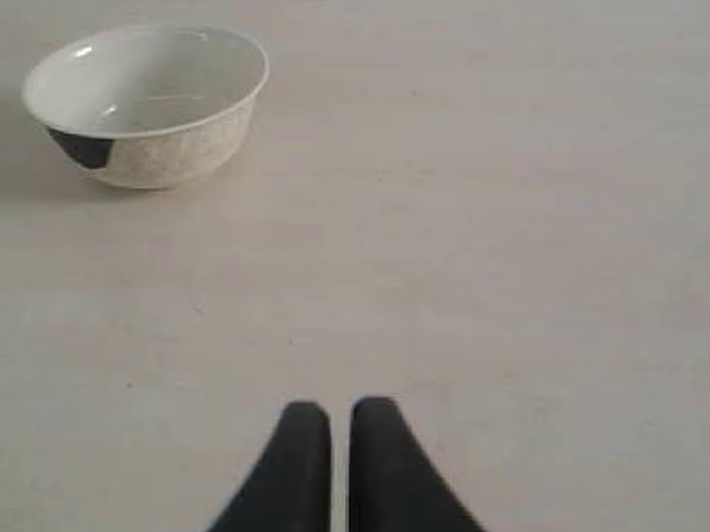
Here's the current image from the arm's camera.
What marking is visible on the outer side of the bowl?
A dark patch on a speckled surface
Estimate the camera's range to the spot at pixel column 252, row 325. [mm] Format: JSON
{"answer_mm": 381}
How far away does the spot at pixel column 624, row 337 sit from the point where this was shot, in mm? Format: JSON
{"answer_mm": 367}
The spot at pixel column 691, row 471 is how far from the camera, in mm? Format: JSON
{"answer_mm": 315}
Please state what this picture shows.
The picture shows a whitish bowl resting on a pale surface, with the dark fingers of a gripper visible at the bottom edge.
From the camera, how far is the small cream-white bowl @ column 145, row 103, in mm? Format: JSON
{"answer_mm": 498}
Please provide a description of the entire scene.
A single empty bowl with a pale, glossy interior sits near the upper left of a light beige surface. The surface is otherwise largely bare, apart from a few small specks and faint marks. Two dark gripper fingers extend into view from the bottom edge.
